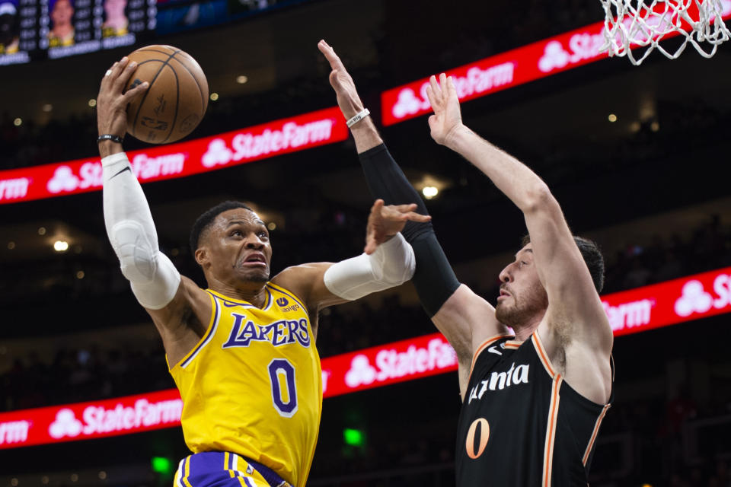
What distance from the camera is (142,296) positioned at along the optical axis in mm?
3479

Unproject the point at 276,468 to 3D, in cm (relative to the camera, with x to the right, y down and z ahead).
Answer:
(-35, 88, 356)

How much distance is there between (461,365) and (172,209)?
18052 mm

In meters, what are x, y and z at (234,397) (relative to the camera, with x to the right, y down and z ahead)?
(-0.52, 0.61, 3.60)

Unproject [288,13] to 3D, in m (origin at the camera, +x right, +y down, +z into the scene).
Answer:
(-1.75, -5.27, 20.83)

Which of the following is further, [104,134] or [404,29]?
[404,29]

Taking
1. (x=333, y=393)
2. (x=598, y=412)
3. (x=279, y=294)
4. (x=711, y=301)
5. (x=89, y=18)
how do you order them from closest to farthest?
(x=598, y=412) < (x=279, y=294) < (x=711, y=301) < (x=333, y=393) < (x=89, y=18)

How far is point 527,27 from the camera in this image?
15.2 m

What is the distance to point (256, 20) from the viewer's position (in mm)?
21000

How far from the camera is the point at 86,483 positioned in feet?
70.7

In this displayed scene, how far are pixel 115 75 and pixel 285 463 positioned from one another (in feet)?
5.54

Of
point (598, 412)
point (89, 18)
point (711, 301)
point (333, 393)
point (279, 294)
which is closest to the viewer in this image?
point (598, 412)

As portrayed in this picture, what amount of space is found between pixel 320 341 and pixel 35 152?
27.0ft

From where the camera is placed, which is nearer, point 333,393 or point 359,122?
point 359,122

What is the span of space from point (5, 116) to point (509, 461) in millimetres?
20883

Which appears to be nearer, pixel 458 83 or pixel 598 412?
pixel 598 412

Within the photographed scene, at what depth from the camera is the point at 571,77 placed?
14.4 m

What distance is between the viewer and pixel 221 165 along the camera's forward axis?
56.9 ft

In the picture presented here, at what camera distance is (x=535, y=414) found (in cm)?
336

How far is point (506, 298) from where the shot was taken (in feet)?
12.2

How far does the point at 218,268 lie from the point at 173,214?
18.0m

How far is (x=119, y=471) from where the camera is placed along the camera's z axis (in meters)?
20.3

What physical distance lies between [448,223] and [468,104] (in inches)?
92.5
